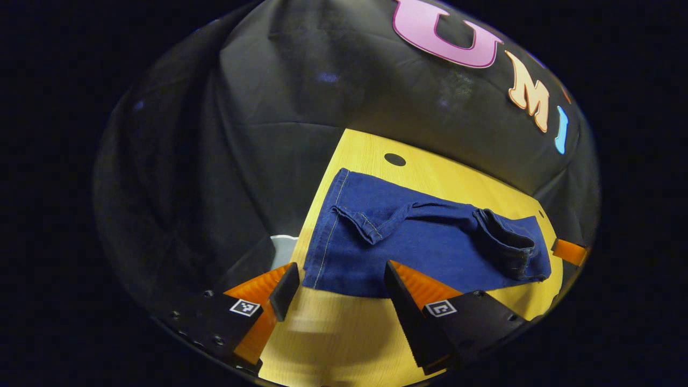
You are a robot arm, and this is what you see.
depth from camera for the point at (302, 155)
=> 0.518 m
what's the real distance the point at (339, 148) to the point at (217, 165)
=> 0.374 m
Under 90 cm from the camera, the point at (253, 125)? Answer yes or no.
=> yes
